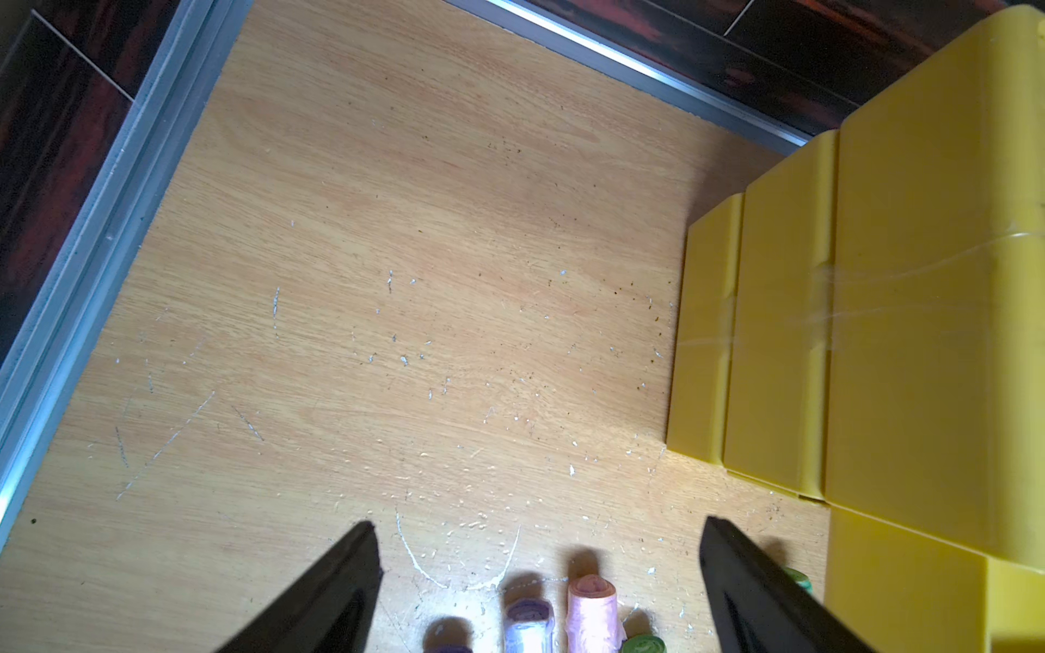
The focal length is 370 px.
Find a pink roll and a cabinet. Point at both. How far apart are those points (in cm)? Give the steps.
Pink roll: at (590, 615), depth ≈ 27.1 cm
Cabinet: at (904, 340), depth ≈ 16.2 cm
Difference across the image ≈ 23.0 cm
Depth difference = 27.1 - 16.2 = 10.9 cm
Straight-line distance = sqrt(difference across the image^2 + depth difference^2) = sqrt(23.0^2 + 10.9^2) = 25.5 cm
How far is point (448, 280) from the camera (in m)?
0.314
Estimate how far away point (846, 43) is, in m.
0.322
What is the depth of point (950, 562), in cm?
13.6
